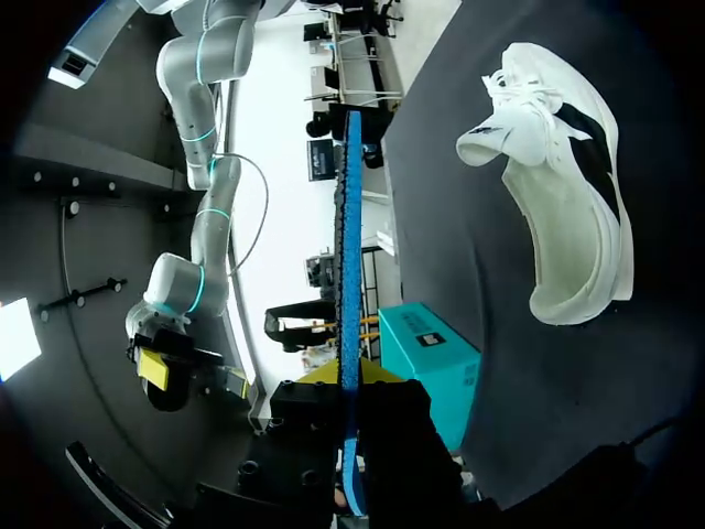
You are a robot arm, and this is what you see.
Point [251, 348] and point [212, 364] differ in depth, and the closer of them is point [212, 364].
From where the picture was taken, point [186, 428] is about 6 feet away.
The distance from the camera to point [190, 416] is 7 feet.
